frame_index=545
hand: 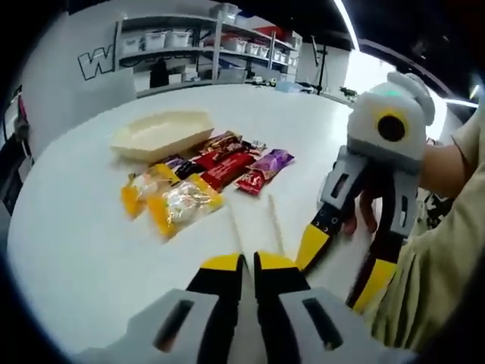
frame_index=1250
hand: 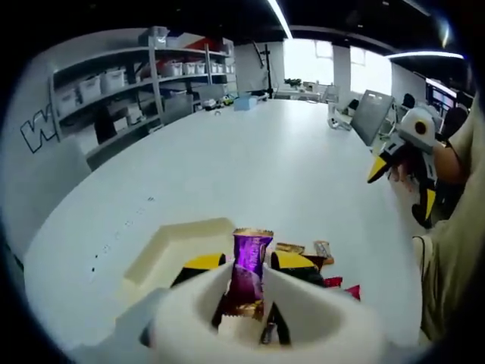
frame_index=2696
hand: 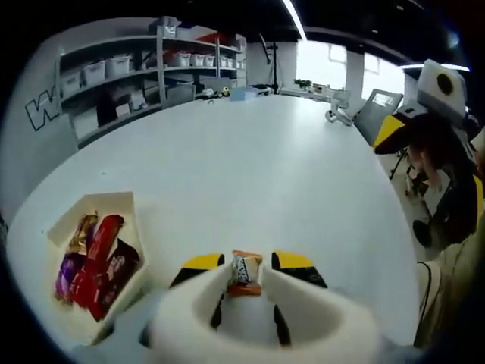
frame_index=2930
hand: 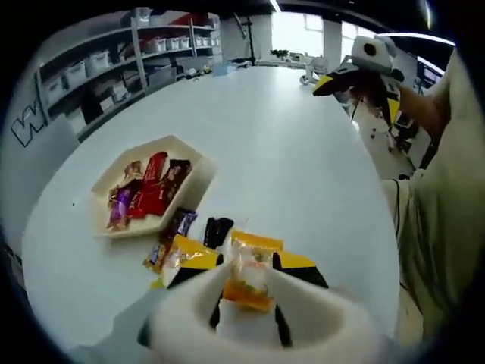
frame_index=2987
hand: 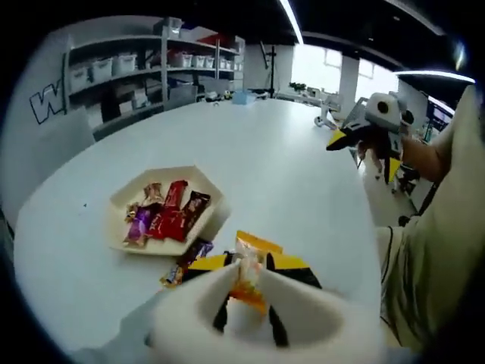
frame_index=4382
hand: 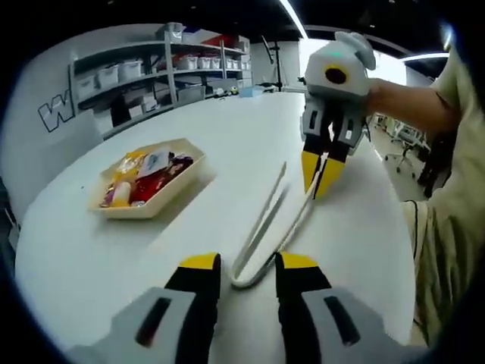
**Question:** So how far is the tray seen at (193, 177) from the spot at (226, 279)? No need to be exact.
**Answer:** Approximately 14 cm.

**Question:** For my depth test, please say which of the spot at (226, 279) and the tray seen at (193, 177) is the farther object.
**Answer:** The tray seen at (193, 177).

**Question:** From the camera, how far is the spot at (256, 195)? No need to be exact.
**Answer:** Approximately 19 cm.

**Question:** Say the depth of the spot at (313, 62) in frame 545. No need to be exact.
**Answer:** Approximately 350 cm.

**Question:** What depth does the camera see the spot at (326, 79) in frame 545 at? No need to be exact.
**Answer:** Approximately 381 cm.

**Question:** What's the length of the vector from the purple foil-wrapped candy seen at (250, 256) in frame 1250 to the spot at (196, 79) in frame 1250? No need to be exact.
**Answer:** Approximately 373 cm.

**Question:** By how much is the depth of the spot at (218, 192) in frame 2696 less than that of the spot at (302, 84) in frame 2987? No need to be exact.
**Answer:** 301 cm.

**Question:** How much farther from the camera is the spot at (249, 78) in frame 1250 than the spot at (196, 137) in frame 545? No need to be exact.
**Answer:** 388 cm.

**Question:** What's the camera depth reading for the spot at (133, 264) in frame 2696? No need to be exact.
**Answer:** Approximately 11 cm.

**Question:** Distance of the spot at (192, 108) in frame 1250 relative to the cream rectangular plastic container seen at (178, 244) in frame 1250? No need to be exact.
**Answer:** Approximately 209 cm.

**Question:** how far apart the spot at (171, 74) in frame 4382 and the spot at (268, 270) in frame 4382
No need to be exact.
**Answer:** Approximately 259 cm.

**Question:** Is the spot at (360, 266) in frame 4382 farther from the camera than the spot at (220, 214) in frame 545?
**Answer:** No.

